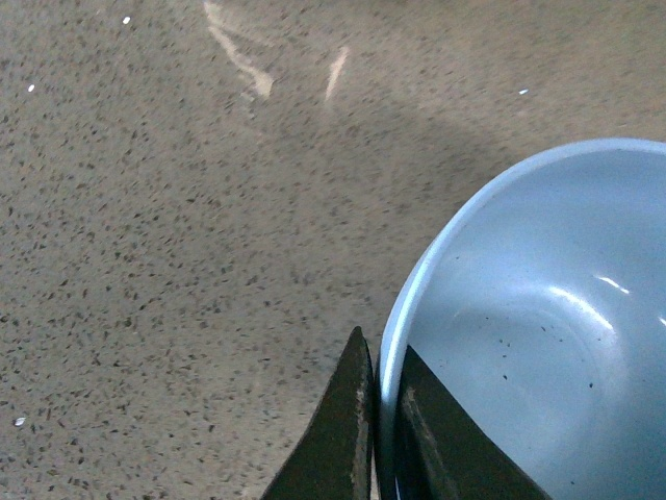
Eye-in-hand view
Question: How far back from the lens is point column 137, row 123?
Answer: 18.6 cm

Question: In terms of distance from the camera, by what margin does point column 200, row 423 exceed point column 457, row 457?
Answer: 9.3 cm

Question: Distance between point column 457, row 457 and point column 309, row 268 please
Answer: 12.3 cm

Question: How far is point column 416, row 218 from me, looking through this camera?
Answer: 19.5 cm

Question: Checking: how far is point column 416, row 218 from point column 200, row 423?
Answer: 12.7 cm

